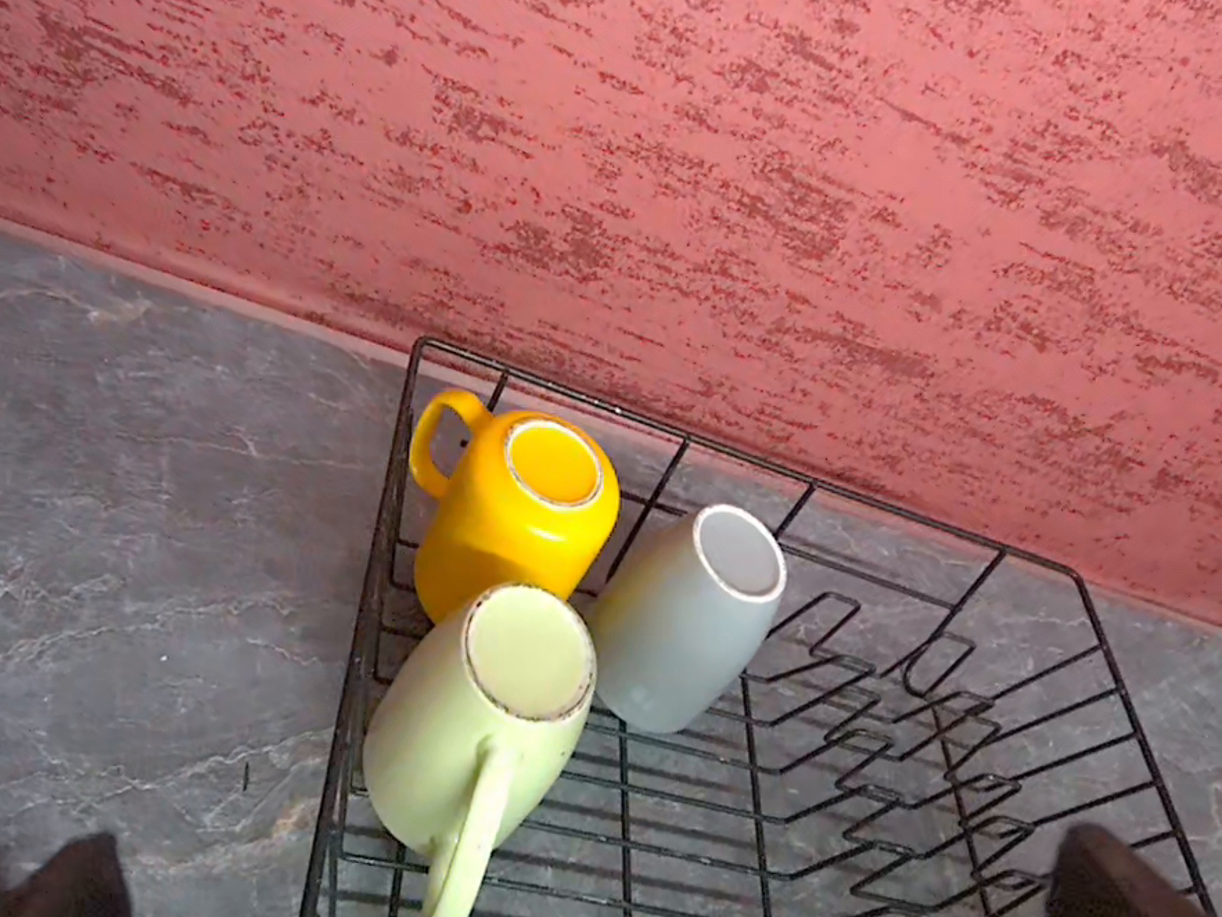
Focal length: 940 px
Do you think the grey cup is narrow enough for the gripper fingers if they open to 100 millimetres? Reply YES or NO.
YES
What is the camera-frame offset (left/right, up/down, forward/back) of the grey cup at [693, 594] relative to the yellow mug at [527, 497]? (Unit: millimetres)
right by 77, down by 45, forward by 16
